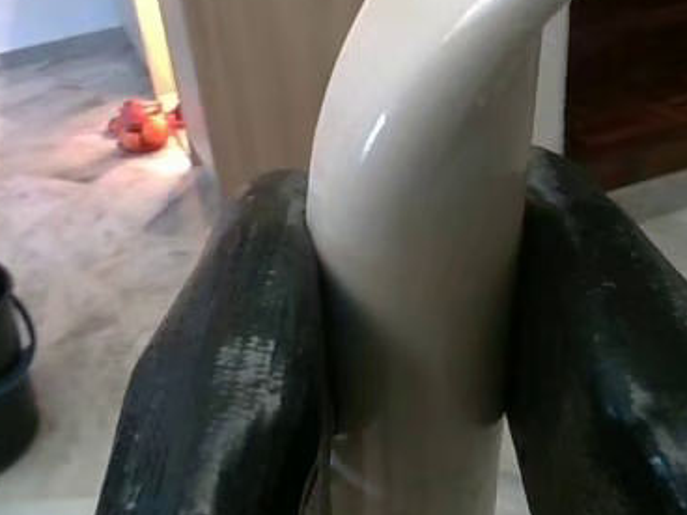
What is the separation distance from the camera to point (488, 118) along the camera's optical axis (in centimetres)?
6.2

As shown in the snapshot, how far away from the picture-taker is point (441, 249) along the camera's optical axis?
67 millimetres

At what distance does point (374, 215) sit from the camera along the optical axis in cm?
6.6

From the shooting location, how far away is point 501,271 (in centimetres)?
7.3

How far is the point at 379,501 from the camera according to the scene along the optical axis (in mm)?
93

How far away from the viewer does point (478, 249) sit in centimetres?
6.9

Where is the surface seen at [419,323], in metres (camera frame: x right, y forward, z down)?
(0.007, 0.072, 0.006)

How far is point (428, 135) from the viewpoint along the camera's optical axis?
0.061m

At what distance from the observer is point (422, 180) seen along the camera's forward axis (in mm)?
63

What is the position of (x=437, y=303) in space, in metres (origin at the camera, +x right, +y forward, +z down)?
(0.009, 0.071, 0.004)

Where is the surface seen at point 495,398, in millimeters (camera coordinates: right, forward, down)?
(16, 84, 15)

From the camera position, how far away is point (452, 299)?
71 mm
